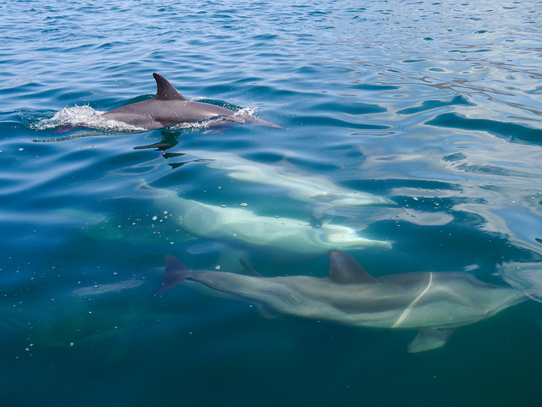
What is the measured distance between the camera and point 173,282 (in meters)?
4.16

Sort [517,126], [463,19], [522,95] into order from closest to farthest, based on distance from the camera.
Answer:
[517,126]
[522,95]
[463,19]

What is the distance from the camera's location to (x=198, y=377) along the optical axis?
3186 mm

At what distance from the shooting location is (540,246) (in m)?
4.48

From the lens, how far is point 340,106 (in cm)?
973

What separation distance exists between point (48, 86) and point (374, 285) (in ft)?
36.4

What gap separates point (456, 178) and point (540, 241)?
174 centimetres

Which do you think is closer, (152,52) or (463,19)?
(152,52)

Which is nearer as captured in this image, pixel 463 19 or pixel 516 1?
pixel 463 19

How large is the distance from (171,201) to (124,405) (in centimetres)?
316

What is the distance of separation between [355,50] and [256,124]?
8243mm

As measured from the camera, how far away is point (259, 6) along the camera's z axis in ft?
90.4

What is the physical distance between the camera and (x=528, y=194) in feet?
18.2

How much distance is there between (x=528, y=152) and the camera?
6.94 meters

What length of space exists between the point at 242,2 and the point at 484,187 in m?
26.9

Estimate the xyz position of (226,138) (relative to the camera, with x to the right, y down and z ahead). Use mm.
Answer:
(-801, -1174, 8172)

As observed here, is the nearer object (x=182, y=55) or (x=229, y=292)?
(x=229, y=292)

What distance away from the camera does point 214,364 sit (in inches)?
130

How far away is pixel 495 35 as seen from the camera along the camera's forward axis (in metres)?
16.6

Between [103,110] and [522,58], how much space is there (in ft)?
38.4

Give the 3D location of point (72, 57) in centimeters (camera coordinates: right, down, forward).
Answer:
(-700, -517, 1600)

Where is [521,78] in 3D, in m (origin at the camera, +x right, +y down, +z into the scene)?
(6.30, -3.16, 11.43)

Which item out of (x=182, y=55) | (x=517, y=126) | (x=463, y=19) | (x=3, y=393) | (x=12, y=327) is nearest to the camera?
(x=3, y=393)
